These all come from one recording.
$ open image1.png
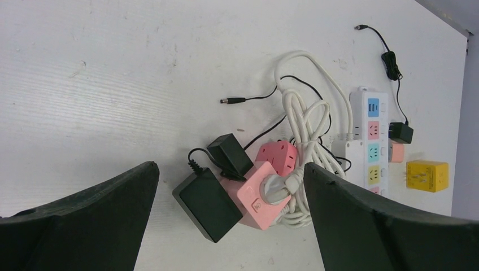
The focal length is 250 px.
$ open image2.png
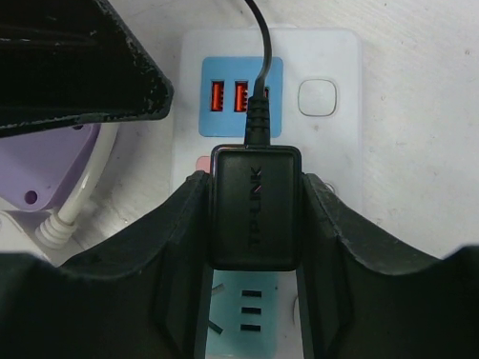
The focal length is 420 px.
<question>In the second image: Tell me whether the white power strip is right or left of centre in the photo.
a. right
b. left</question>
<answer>a. right</answer>
